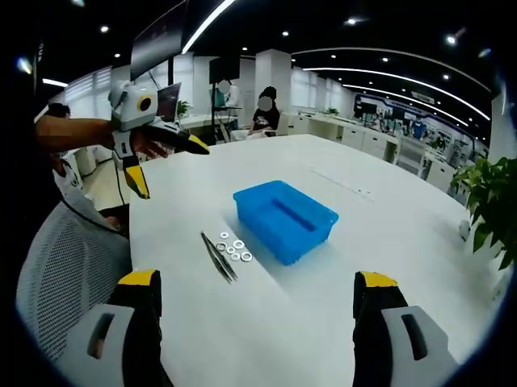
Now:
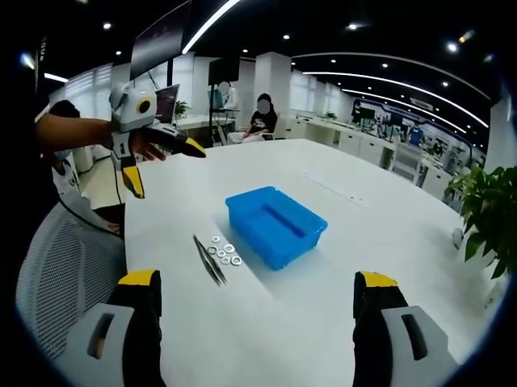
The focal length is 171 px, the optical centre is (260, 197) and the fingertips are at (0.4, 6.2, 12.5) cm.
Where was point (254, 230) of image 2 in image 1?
[264, 224]
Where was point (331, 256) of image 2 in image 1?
[341, 249]
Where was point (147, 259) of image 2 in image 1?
[152, 258]
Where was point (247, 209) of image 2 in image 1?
[256, 203]
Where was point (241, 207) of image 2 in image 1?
[249, 202]
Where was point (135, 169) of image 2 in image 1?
[138, 169]
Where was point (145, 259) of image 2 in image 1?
[150, 258]
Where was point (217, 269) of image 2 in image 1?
[226, 266]
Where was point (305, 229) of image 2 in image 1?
[315, 222]
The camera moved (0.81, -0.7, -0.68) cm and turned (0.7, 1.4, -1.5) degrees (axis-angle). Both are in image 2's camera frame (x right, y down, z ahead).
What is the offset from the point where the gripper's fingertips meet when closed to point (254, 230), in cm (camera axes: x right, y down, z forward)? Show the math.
Match in image 1: (264, 224)
Lens distortion: small
Corrected for the turn = (264, 224) rotated by (-0.7, -1.4, 1.5) degrees = (259, 226)
Parallax in x = 259 - 254 = 5 px, too small to triangulate
Depth by eye ~ 26.8 cm
Right of the camera = (x - centre x) * depth / focal length = (254 - 260) * 26.8 / 171 = -0.9 cm
Down from the camera = (y - centre y) * depth / focal length = (230 - 197) * 26.8 / 171 = 5.2 cm
Offset = (right, down, depth) - fingertips = (-0.9, 5.2, 26.8) - (0.4, 6.2, 12.5) = (-1.3, -1.0, 14.3) cm
Between the fingers? no
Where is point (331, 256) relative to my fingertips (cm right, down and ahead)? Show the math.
Match in image 1: (341, 249)
Lens distortion: too large to triangulate
Depth by eye ~ 28.2 cm
Right of the camera ~ 13.1 cm
Down from the camera ~ 11.0 cm
Offset = (right, down, depth) - fingertips = (13.1, 11.0, 28.2) - (0.4, 6.2, 12.5) = (12.7, 4.8, 15.7) cm
Between the fingers? no
